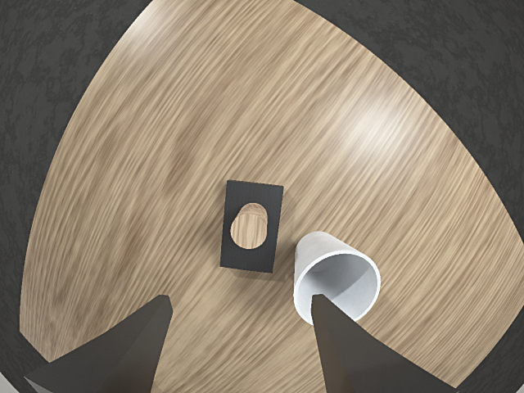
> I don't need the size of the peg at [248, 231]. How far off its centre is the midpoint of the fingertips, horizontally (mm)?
5
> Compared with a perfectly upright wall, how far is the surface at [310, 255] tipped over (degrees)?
7
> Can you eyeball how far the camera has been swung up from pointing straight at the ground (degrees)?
7
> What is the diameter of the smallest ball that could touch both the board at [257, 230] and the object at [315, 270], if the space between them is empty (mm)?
24
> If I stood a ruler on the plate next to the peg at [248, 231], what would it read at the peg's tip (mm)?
63
